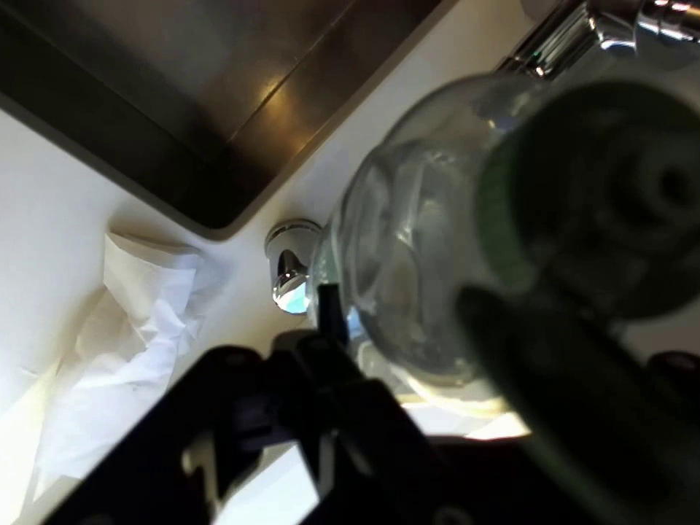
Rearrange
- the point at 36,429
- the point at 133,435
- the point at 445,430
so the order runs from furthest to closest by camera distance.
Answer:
the point at 36,429 → the point at 445,430 → the point at 133,435

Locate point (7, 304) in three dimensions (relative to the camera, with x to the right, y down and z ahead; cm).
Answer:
(-24.3, 3.0, 36.6)

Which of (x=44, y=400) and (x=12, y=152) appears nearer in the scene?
(x=12, y=152)

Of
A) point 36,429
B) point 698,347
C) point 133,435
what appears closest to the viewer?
point 133,435

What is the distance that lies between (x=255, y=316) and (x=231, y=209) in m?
0.087

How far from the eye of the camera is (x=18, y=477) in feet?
1.526

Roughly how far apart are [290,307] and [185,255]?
81mm

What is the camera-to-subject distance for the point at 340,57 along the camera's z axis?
0.484 m

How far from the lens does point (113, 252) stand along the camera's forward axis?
35.1 cm

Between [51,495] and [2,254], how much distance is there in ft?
0.888

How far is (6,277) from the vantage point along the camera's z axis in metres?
0.355

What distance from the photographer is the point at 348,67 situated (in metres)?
0.462

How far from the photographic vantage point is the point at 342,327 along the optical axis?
139 mm

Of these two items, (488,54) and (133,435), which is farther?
(488,54)

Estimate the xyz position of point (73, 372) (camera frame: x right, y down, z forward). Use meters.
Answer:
(-0.200, 0.079, 0.376)

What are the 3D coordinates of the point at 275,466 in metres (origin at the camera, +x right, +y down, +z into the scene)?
(-0.053, 0.145, 0.377)

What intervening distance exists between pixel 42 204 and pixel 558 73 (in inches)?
12.62

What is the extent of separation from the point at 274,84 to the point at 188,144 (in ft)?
0.331

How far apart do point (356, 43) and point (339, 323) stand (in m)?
0.393

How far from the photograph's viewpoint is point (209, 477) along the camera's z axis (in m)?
0.097

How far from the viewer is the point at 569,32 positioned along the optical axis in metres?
0.290

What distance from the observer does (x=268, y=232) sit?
38.9cm
